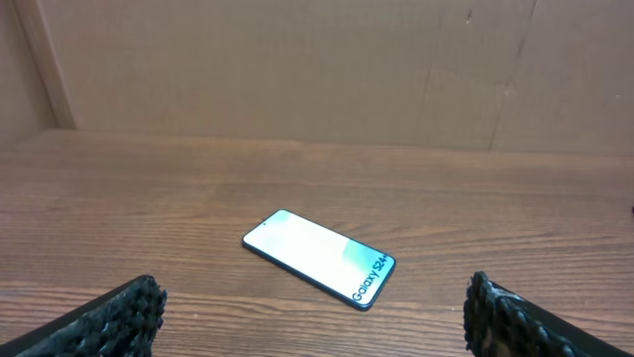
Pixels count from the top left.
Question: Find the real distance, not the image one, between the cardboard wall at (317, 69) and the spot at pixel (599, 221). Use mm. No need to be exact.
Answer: 473 mm.

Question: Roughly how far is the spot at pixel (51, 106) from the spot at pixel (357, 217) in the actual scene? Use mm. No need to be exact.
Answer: 631 mm.

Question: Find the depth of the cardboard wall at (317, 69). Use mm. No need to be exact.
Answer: 567 mm.

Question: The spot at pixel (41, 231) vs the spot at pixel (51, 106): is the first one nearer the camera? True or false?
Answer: True.

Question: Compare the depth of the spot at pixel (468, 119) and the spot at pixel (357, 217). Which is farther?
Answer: The spot at pixel (468, 119).

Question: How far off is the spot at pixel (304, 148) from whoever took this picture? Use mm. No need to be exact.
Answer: 594 mm.

